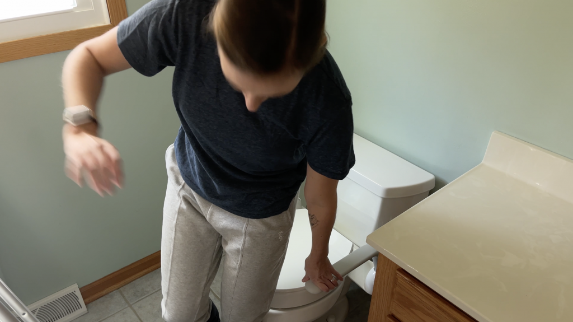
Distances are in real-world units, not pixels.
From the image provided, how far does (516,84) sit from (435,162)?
345 mm

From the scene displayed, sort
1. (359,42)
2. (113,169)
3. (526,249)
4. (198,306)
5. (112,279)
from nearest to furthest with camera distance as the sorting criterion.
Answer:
(113,169) < (526,249) < (198,306) < (359,42) < (112,279)

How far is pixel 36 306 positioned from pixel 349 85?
4.67 ft

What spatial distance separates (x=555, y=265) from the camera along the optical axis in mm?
844

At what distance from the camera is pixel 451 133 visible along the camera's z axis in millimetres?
1236

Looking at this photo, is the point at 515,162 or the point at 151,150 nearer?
the point at 515,162

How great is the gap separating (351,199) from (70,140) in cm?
89

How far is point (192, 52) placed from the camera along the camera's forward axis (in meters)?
0.79

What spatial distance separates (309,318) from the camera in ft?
4.06

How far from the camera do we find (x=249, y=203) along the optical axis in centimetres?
96

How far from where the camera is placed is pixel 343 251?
1324 mm

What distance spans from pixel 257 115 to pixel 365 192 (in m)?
0.59

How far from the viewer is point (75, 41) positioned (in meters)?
1.28

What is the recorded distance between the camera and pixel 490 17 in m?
1.05

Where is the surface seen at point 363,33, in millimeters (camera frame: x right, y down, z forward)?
(259, -429, 1370)

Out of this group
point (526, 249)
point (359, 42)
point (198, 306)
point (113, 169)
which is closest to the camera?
point (113, 169)

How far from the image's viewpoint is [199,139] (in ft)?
2.97

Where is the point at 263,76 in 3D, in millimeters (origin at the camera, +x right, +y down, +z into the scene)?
(-32, -118, 566)

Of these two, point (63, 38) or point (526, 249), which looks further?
point (63, 38)

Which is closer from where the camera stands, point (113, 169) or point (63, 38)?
point (113, 169)

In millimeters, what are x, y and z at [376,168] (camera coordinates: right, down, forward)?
(287, 25, 1291)

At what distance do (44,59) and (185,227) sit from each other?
0.72m

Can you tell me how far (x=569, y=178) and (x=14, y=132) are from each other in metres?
1.59
